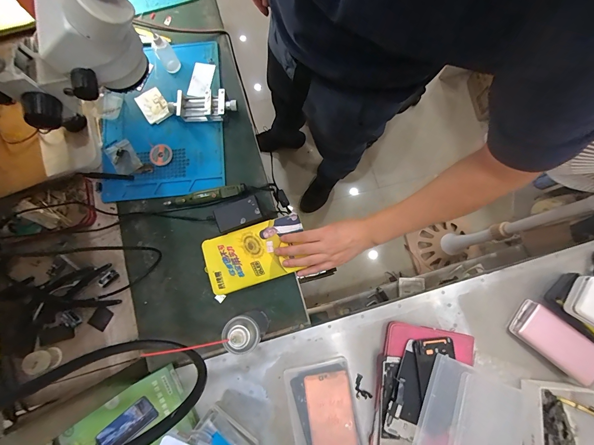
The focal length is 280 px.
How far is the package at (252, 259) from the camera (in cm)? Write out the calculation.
Edge pixels: (204, 260), (303, 228)
True size ≈ 19.5 cm
Size in the image = sqrt((303 - 204)^2 + (260 - 228)^2) = 104 px
Distance from the camera = focal length * true size / size in the image = 280 * 19.5 / 104 = 52.5 cm
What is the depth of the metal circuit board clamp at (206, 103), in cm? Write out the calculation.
Edge pixels: (167, 107), (237, 105)
True size ≈ 14.6 cm
Size in the image = sqrt((237 - 167)^2 + (107 - 105)^2) = 70 px
Distance from the camera = focal length * true size / size in the image = 280 * 14.6 / 70 = 58.4 cm
